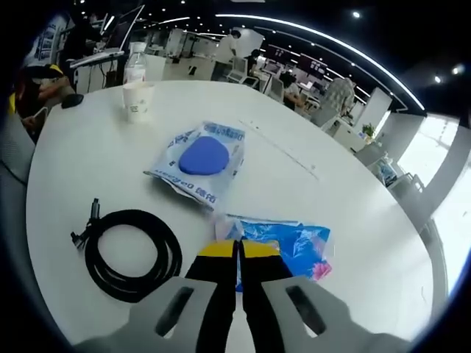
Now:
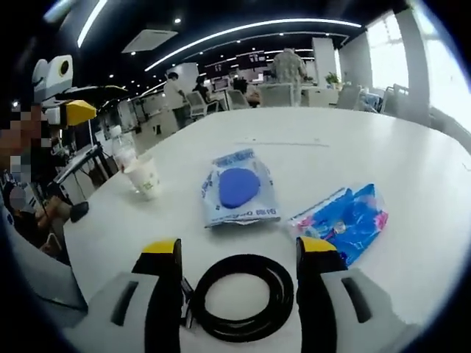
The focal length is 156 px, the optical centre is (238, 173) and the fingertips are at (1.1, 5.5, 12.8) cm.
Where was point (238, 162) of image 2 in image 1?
[225, 137]
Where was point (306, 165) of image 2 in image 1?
[282, 180]
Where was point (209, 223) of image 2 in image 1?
[150, 171]
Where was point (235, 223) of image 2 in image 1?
[169, 186]
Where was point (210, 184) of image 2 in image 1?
[184, 139]
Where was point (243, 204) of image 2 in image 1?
[195, 175]
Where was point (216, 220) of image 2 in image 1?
[158, 173]
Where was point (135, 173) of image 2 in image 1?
[129, 92]
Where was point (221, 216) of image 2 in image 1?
[166, 172]
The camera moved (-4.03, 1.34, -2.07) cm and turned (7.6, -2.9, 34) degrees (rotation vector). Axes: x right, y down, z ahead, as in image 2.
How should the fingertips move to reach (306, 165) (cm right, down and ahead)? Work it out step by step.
Match in image 1: (282, 180)
Lens distortion: too large to triangulate
Depth: about 31.4 cm
Right of the camera: about 14.7 cm
Down from the camera: about -1.7 cm
From the fingertips = (right, down, depth) - fingertips = (14.7, -1.7, 31.4) - (1.1, 5.5, 12.8) = (13.6, -7.2, 18.6) cm
Between the fingers? no
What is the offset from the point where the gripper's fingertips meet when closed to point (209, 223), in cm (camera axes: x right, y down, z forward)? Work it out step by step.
Match in image 1: (150, 171)
Lens distortion: too large to triangulate
Depth: about 20.3 cm
Right of the camera: about -4.0 cm
Down from the camera: about 6.9 cm
From the fingertips = (right, down, depth) - fingertips = (-4.0, 6.9, 20.3) - (1.1, 5.5, 12.8) = (-5.1, 1.4, 7.5) cm
Between the fingers? no
